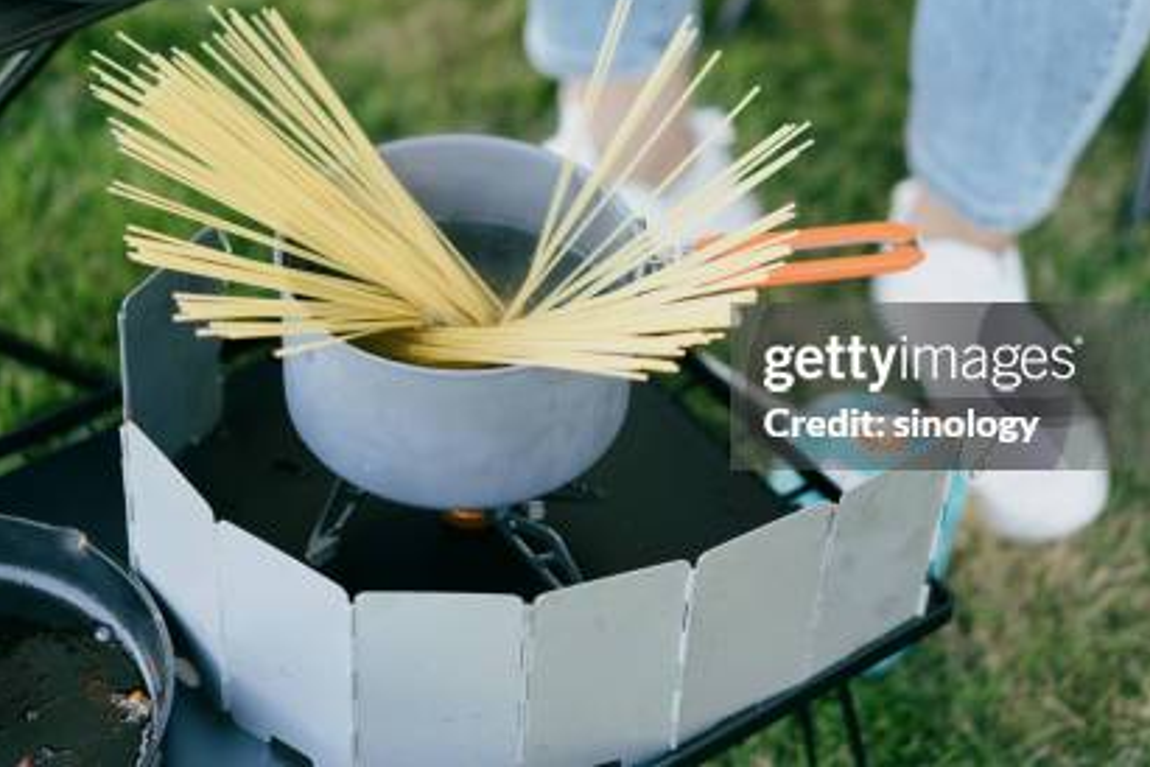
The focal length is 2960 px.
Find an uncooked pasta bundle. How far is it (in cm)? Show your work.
Pixel: (395, 250)
Edges: (121, 149), (770, 272)
Span in pixels = sqrt((770 - 121)^2 + (272 - 149)^2) = 661 px
Actual span ≈ 26.2 cm
Distance = focal length * actual span / span in pixels = 2960 * 26.2 / 661 = 117.3 cm
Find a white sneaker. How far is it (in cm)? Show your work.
Pixel: (958, 326)
Edges: (893, 188), (1073, 533)
Span in pixels = sqrt((1073 - 893)^2 + (533 - 188)^2) = 389 px
Actual span ≈ 21.4 cm
Distance = focal length * actual span / span in pixels = 2960 * 21.4 / 389 = 162.8 cm
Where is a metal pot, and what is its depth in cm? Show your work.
Pixel: (460, 404)
Edges: (432, 508), (502, 141)
Span in pixels = sqrt((502 - 432)^2 + (508 - 141)^2) = 374 px
Actual span ≈ 14.6 cm
Distance = focal length * actual span / span in pixels = 2960 * 14.6 / 374 = 115.6 cm
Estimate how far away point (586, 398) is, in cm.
116.4
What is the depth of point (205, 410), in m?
1.324
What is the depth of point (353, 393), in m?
1.141
